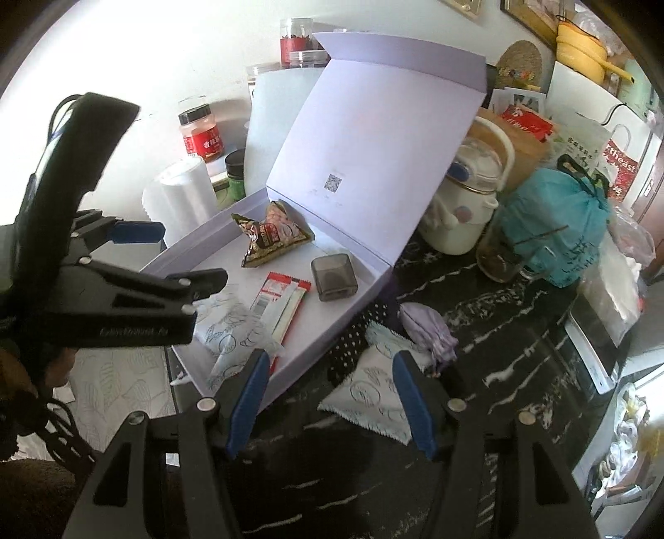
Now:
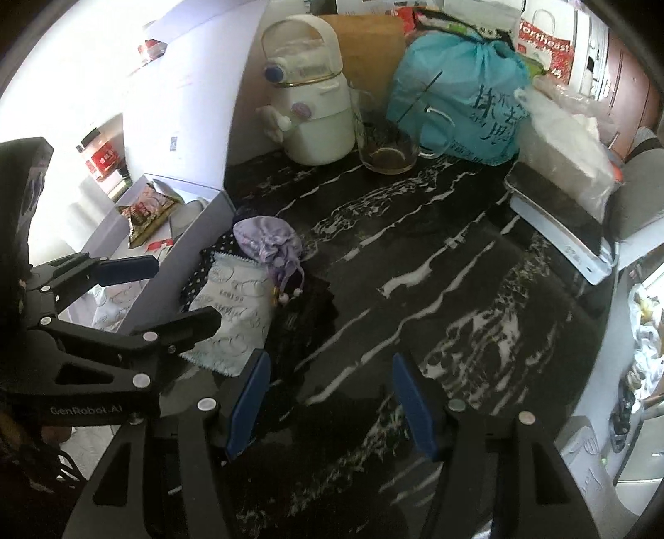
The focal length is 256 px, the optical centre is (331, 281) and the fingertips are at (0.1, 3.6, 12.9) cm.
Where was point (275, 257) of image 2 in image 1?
[446, 352]
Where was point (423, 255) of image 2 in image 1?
[510, 358]
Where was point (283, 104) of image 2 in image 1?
[452, 200]
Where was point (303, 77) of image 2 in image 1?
[479, 187]
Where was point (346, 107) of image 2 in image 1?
[489, 218]
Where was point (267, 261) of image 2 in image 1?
[440, 354]
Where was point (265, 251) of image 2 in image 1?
[441, 347]
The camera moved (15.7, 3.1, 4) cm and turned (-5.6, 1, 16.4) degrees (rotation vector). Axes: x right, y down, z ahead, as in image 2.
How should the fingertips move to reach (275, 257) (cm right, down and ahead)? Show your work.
Same point in image 1: (446, 352)
Lens distortion: too large to triangulate
Depth ≈ 18.8 cm
Right of the camera = (x − centre x) × depth ÷ focal length = (275 − 331) × 18.8 ÷ 256 = -4.1 cm
Down from the camera = (y − centre y) × depth ÷ focal length = (257 − 281) × 18.8 ÷ 256 = -1.8 cm
Offset = (right, down, depth) − fingertips = (-4.1, -1.8, 18.8) − (0.1, 3.6, 12.9) = (-4.2, -5.4, 5.9) cm
Would closing now pinch that exact spot? no
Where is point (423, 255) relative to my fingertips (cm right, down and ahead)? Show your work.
Same point in image 1: (510, 358)
Lens distortion: too large to triangulate
Depth ≈ 23.1 cm
Right of the camera ≈ 8.7 cm
Down from the camera ≈ -2.4 cm
Offset = (right, down, depth) − fingertips = (8.7, -2.4, 23.1) − (0.1, 3.6, 12.9) = (8.6, -6.0, 10.2) cm
Would closing now pinch that exact spot? no
